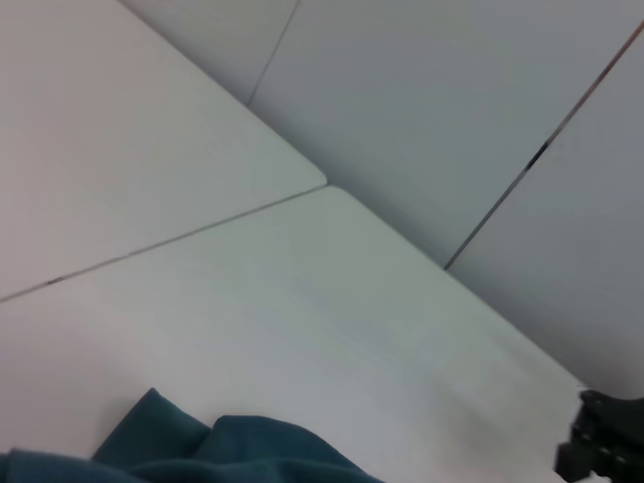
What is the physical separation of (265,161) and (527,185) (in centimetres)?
33.6

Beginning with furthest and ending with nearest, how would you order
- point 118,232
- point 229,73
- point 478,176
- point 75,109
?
1. point 229,73
2. point 478,176
3. point 75,109
4. point 118,232

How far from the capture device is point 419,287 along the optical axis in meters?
0.75

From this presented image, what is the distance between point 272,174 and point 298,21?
231mm

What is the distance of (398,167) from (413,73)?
12.5 cm

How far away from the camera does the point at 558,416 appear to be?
68.0 centimetres

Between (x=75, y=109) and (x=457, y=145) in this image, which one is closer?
(x=75, y=109)

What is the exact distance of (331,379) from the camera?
1.787 feet

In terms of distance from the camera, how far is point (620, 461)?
1.471 ft

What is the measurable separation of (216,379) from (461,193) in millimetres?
464

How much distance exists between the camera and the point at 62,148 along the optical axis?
615mm

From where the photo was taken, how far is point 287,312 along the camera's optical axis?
587 mm

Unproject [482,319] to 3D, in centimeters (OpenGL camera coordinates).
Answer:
(20.7, -9.2, -76.3)

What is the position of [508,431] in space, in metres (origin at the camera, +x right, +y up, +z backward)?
(0.192, -0.185, -0.615)

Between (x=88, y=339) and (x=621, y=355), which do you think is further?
(x=621, y=355)

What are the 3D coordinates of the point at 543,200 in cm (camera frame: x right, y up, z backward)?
(28.4, 5.6, -76.8)

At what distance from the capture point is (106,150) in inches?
25.49

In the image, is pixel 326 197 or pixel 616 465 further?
pixel 326 197

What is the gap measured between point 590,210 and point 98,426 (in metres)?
0.60

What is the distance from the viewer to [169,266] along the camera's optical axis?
0.56 m

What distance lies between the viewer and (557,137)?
740mm

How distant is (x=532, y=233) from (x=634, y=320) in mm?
158

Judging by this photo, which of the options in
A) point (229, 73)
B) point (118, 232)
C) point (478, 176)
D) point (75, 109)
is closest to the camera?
point (118, 232)
